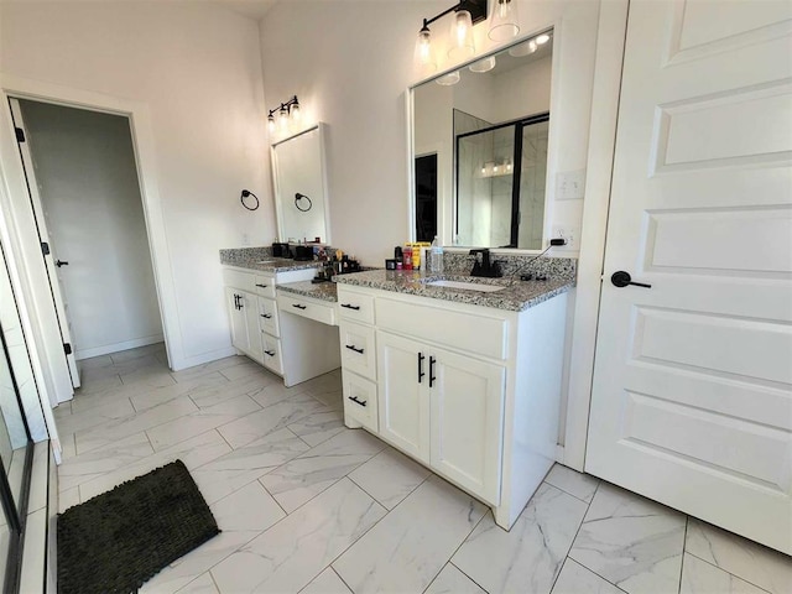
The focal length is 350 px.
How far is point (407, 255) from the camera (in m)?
2.07
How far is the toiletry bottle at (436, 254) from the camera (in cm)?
200.6
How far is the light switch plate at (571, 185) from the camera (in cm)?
152.1
